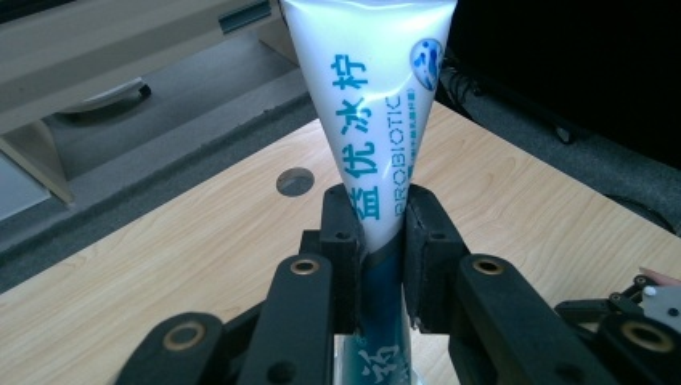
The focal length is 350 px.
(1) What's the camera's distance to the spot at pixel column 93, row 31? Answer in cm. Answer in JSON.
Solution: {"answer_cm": 105.2}
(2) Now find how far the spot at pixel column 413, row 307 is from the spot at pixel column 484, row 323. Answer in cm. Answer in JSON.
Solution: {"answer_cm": 2.7}
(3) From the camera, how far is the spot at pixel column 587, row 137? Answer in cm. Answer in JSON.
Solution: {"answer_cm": 117.9}
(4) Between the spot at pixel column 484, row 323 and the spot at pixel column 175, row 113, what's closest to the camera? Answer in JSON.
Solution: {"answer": "spot at pixel column 484, row 323"}
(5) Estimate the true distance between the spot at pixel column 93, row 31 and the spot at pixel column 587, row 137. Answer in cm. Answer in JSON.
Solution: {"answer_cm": 162.5}
